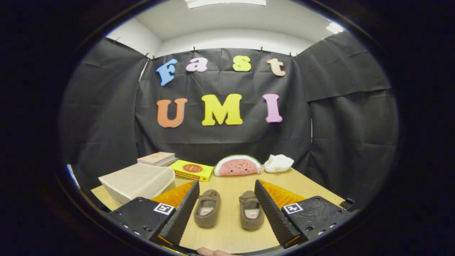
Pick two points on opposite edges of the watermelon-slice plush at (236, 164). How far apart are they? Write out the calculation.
Actual span ≈ 27.8 cm
Edge pixels: (215, 166), (260, 163)
Span in pixels = sqrt((260 - 215)^2 + (166 - 163)^2) = 45 px
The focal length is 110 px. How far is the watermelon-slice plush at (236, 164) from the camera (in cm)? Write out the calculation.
Distance from the camera = focal length * actual span / span in pixels = 110 * 27.8 / 45 = 68.0 cm
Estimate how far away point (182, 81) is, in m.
1.009
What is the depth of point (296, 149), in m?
0.987
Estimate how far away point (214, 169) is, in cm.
68.6
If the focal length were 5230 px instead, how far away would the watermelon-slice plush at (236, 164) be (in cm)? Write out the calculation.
Distance from the camera = focal length * actual span / span in pixels = 5230 * 27.8 / 45 = 3231.0 cm
